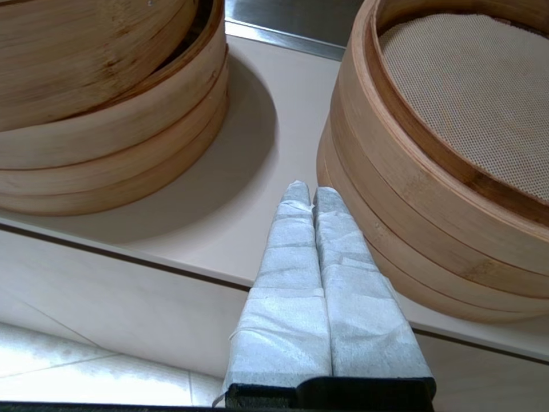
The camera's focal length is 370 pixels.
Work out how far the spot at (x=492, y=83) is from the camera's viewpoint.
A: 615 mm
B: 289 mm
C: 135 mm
B
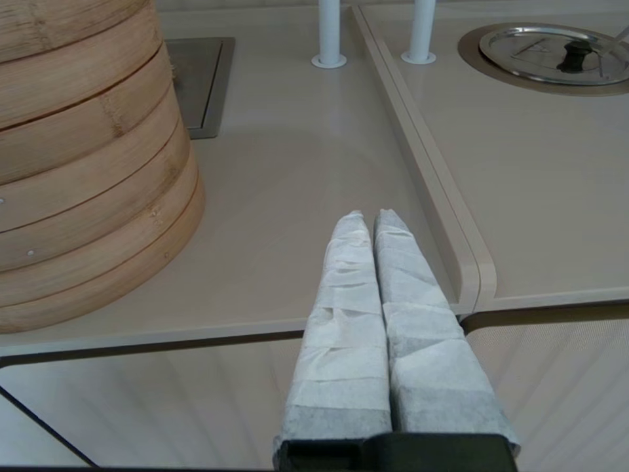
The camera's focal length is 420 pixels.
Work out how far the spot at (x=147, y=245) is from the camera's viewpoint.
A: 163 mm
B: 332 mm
B
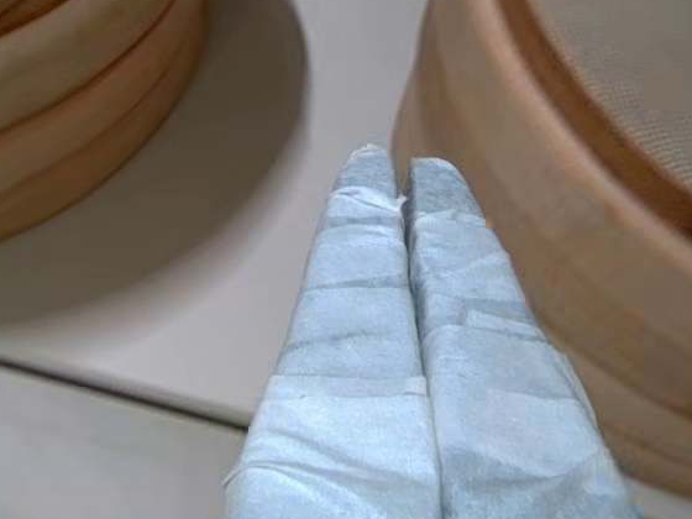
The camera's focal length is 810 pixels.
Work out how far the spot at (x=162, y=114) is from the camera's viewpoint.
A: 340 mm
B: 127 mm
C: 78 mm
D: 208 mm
A
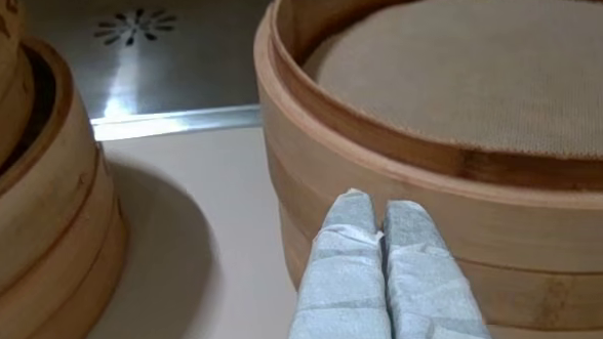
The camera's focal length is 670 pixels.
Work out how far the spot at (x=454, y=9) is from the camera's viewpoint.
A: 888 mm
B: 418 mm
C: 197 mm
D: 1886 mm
B
